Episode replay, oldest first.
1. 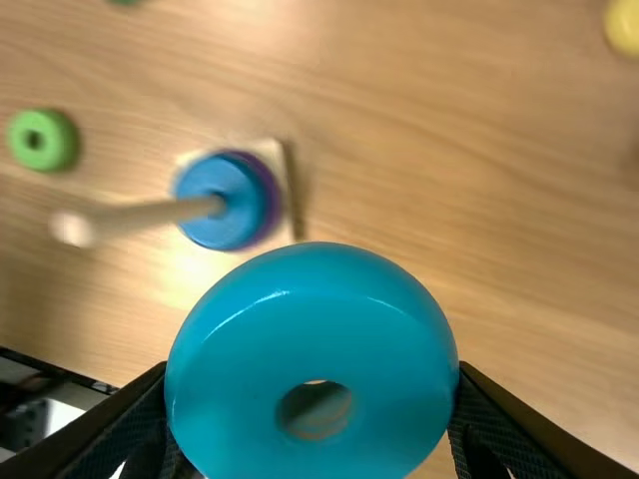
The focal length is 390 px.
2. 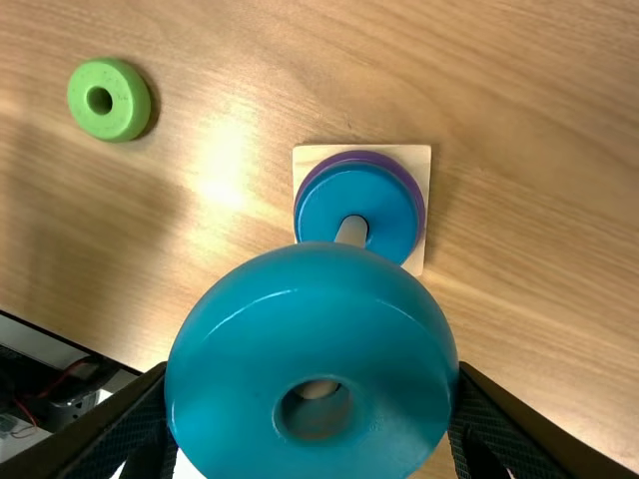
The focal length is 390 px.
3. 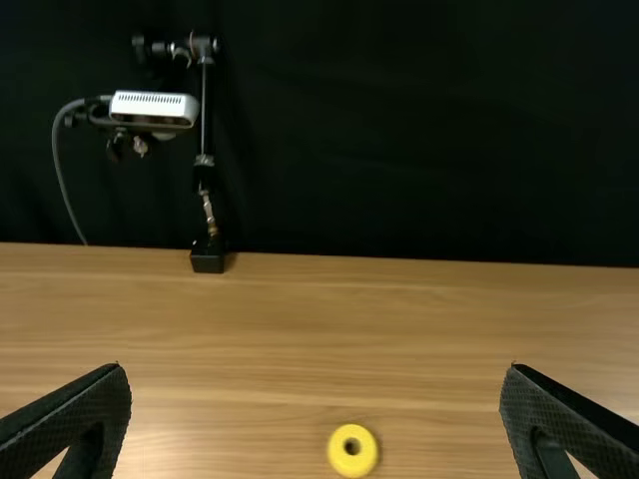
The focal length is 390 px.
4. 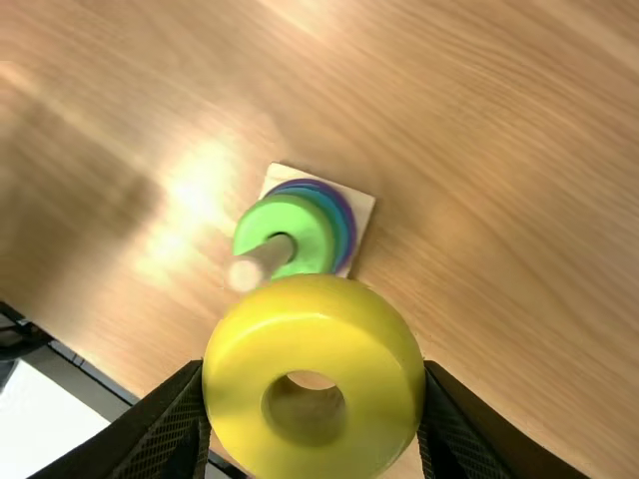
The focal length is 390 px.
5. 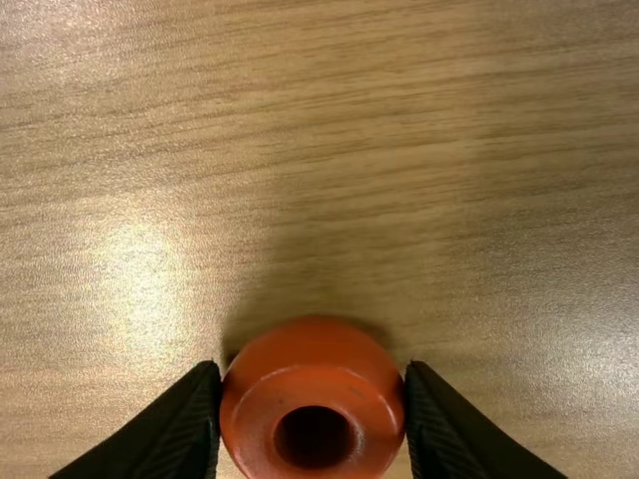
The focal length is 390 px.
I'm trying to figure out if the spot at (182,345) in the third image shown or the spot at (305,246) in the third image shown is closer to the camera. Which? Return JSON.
{"value": "spot at (182,345) in the third image shown"}
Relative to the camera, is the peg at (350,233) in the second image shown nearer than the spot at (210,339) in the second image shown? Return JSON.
{"value": false}
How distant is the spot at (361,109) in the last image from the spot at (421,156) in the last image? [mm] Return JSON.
{"value_mm": 17}
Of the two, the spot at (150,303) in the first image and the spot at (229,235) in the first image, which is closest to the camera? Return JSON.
{"value": "spot at (229,235) in the first image"}
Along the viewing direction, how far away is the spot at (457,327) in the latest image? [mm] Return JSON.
{"value_mm": 96}
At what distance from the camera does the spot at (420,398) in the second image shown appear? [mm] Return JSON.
{"value_mm": 79}
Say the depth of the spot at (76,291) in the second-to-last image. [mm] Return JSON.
{"value_mm": 343}
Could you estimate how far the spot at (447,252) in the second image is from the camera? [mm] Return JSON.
{"value_mm": 264}
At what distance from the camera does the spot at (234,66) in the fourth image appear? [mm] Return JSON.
{"value_mm": 305}
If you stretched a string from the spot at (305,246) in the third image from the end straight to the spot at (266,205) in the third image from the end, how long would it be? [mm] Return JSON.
{"value_mm": 112}
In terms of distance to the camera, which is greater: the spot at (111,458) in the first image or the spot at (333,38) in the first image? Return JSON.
{"value": "spot at (333,38) in the first image"}
